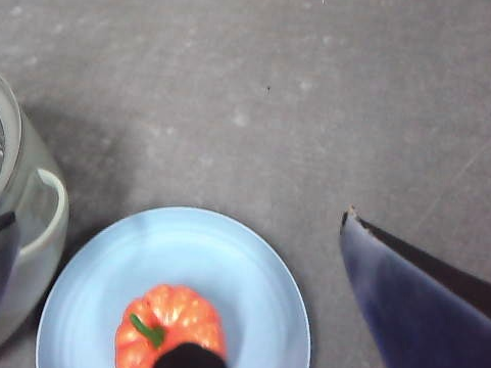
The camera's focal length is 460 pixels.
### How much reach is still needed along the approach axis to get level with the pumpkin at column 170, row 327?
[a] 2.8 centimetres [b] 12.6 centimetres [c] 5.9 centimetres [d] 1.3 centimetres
b

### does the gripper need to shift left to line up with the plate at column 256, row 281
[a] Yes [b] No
b

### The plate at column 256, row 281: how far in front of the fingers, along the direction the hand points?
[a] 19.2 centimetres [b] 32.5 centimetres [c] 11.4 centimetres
a

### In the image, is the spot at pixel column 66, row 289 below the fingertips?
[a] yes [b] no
a

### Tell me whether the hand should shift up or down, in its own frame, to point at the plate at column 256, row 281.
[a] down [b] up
a

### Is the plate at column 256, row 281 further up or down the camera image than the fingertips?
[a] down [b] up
a

